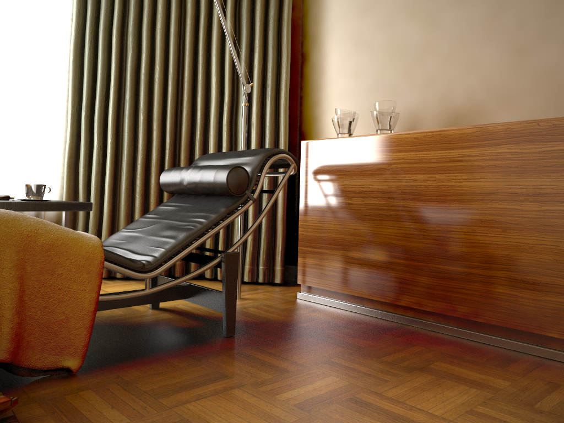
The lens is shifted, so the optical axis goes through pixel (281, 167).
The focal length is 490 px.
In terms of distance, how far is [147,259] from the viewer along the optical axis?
1.81 m

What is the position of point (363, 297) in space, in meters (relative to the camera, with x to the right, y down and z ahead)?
(0.41, 0.65, 2.45)

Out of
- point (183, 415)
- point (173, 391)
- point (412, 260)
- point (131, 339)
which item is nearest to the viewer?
point (183, 415)

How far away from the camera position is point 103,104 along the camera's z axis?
3.26 m

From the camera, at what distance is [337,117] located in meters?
2.72

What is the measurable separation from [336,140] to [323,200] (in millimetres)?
333

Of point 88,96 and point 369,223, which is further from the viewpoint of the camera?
point 88,96

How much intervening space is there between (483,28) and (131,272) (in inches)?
81.4

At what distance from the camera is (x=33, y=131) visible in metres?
3.18

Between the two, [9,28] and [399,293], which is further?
[9,28]

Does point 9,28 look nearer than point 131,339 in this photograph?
No

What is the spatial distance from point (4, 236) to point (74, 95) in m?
2.06

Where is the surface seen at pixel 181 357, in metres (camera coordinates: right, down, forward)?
(-0.35, 0.66, 1.71)

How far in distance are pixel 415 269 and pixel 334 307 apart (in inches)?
21.5

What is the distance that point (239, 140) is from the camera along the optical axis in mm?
3239

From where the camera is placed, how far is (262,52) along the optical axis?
3.27 meters

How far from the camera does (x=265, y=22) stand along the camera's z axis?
335 cm

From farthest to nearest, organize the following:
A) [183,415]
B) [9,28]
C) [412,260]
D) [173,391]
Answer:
[9,28] → [412,260] → [173,391] → [183,415]

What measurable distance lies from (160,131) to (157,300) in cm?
145

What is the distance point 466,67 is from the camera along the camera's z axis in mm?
2560

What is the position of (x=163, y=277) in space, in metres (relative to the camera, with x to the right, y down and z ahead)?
(-0.57, 0.53, 2.35)

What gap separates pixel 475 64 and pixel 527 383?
1.58 m

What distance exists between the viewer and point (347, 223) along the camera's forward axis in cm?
251
